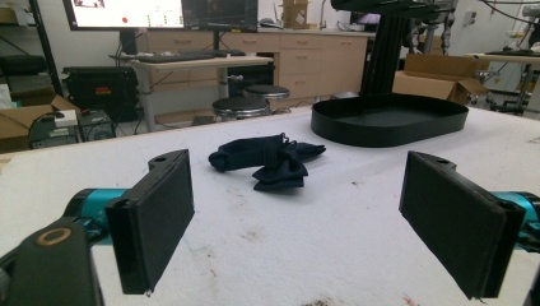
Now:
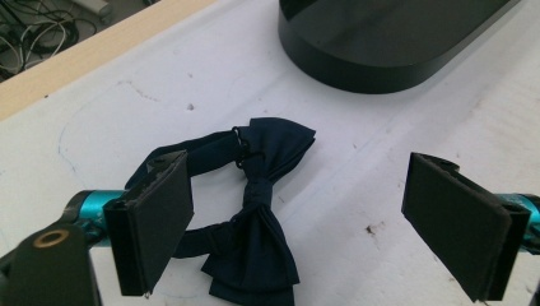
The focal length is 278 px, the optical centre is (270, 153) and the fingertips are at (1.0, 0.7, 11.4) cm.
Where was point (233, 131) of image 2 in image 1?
[281, 135]
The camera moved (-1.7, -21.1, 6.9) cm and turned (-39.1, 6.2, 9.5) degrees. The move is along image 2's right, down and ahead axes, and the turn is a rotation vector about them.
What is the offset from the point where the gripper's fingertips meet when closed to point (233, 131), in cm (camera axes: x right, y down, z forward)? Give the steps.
Match in image 1: (281, 135)
Lens distortion: small
With the camera's turn undone = (281, 135) rotated by (39.1, -6.2, -9.5) degrees = (224, -103)
Shift in y = -103 - 131 = -234 px
Pixels from centre = -103 - 153 = -256 px
Depth = (focal length · move down - pixels from centre · move ahead) / shift = (278 · (-21.1) - (-256) · 6.9) / (-234) = (-5865.8 - (-1766.4)) / (-234) = -4099.4 / (-234) = 17.5 cm
Right of the camera = (x - centre x) · depth / focal length = (233 - 270) · 17.5 / 278 = -2.3 cm
Down from the camera = (y - centre y) · depth / focal length = (131 - 153) · 17.5 / 278 = -1.4 cm
Offset = (right, down, depth) - fingertips = (-2.3, -1.4, 17.5) - (1.0, 0.7, 11.4) = (-3.3, -2.1, 6.1) cm
Would the fingertips close on that exact spot? no
